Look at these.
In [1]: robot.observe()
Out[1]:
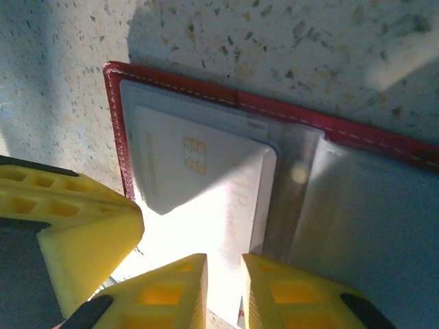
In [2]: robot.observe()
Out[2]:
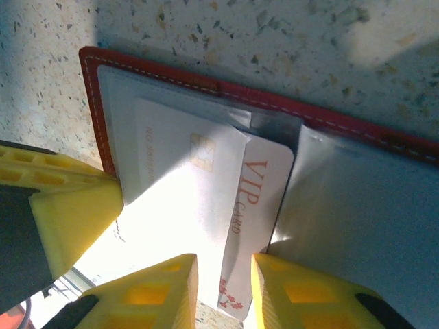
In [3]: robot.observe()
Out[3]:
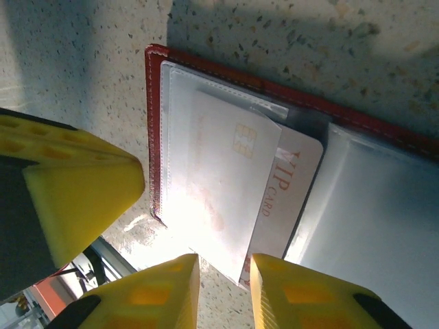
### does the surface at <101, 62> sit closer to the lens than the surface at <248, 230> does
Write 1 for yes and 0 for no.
0

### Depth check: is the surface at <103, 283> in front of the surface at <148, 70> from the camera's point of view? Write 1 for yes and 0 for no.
0

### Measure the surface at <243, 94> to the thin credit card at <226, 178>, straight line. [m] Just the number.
0.035

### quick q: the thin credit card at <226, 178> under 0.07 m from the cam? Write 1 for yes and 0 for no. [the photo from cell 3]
0

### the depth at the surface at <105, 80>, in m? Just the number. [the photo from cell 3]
0.159

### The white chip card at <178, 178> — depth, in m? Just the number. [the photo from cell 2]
0.096

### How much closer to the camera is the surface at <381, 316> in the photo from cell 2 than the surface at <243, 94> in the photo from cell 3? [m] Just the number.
0.038

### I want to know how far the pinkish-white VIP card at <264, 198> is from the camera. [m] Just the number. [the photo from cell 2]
0.080

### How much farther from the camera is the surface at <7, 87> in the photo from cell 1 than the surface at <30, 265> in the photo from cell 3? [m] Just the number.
0.121

